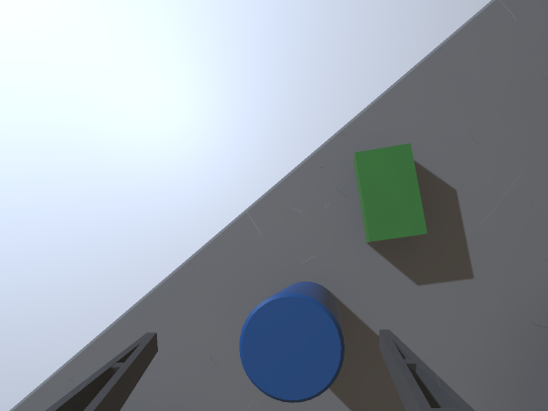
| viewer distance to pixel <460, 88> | 22.8 centimetres. |
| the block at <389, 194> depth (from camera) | 20.7 centimetres. |
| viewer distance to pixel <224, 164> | 101.7 centimetres. |
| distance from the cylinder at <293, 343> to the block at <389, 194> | 10.2 centimetres. |
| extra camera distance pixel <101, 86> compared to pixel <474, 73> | 87.7 centimetres. |
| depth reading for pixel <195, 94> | 105.8 centimetres. |
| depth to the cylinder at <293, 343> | 14.4 centimetres. |
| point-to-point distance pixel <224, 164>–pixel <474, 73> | 82.7 centimetres. |
